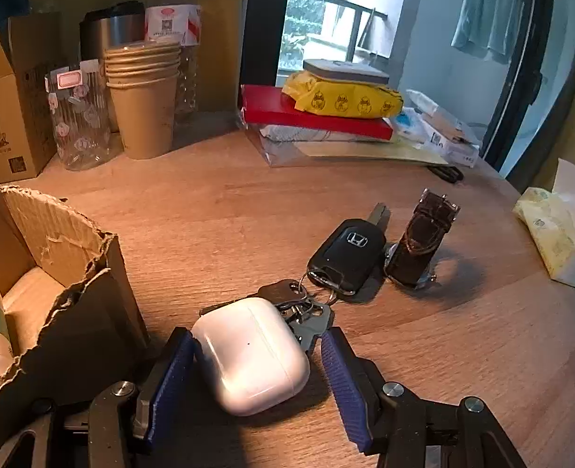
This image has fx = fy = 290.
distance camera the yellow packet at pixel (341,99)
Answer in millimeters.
293
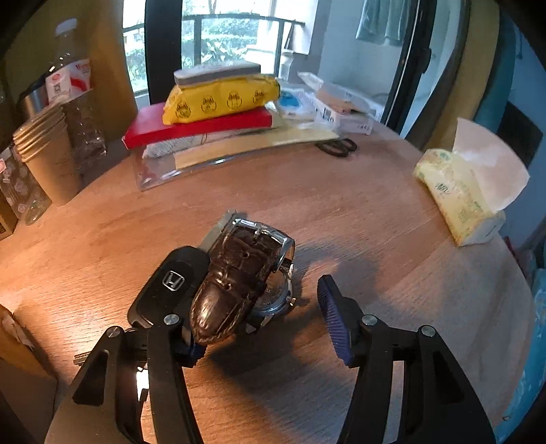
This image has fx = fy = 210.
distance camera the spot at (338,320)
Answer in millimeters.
82
